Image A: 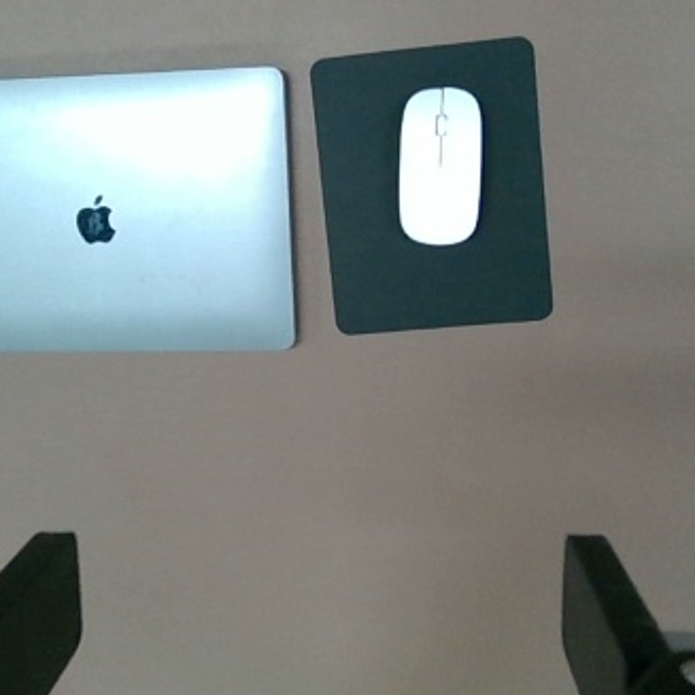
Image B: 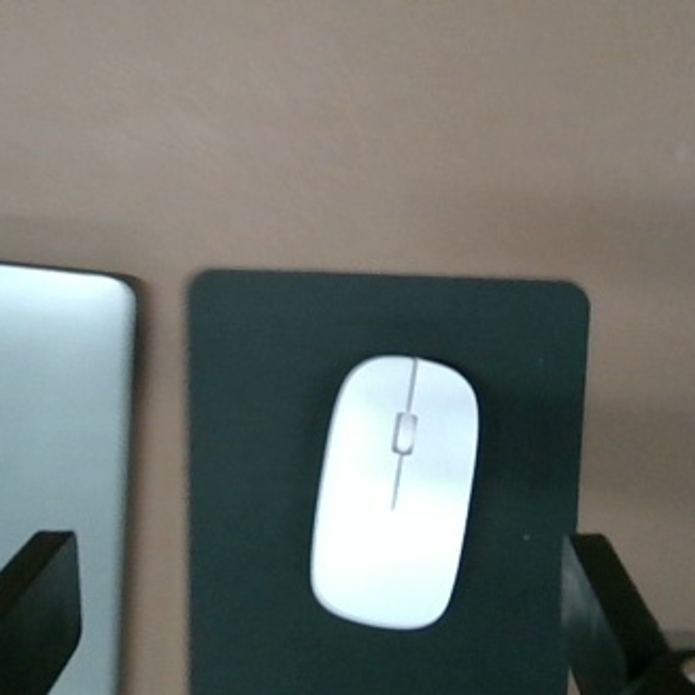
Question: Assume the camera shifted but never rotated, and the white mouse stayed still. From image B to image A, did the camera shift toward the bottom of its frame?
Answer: yes

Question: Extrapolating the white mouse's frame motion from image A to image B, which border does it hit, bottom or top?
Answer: bottom

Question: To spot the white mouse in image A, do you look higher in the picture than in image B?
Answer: yes

